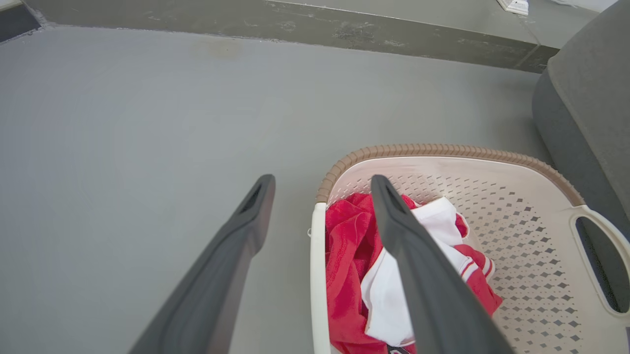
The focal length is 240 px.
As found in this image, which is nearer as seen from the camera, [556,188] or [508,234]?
[556,188]

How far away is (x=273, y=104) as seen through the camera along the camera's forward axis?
0.395m

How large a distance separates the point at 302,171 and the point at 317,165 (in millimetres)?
24

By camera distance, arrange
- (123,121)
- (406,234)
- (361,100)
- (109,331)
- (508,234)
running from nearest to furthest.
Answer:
(406,234)
(109,331)
(508,234)
(123,121)
(361,100)

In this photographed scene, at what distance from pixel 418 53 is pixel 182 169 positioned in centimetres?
50.7

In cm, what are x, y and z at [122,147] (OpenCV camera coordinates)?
(-26.2, -3.0, 32.1)

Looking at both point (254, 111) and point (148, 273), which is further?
point (254, 111)

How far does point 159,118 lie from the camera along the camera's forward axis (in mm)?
350

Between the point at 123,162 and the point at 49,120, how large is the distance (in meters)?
0.137

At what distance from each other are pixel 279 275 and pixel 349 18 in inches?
17.44

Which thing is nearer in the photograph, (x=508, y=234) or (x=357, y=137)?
(x=508, y=234)

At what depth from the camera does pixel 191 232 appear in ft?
0.950

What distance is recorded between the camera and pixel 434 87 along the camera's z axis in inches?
18.97

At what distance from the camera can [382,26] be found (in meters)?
0.449

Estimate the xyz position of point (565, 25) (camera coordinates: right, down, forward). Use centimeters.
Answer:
(66.8, -38.0, 58.4)

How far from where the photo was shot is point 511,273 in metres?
0.273

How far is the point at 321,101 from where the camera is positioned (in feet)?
1.361

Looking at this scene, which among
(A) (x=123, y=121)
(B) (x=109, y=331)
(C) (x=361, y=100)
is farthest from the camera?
(C) (x=361, y=100)

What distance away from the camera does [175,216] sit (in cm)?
29.4

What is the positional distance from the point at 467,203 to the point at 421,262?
0.986ft

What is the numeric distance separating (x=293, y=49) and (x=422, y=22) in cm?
25.3

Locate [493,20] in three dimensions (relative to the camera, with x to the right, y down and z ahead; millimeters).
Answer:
(397, -328, 506)

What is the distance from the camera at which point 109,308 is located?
9.51 inches
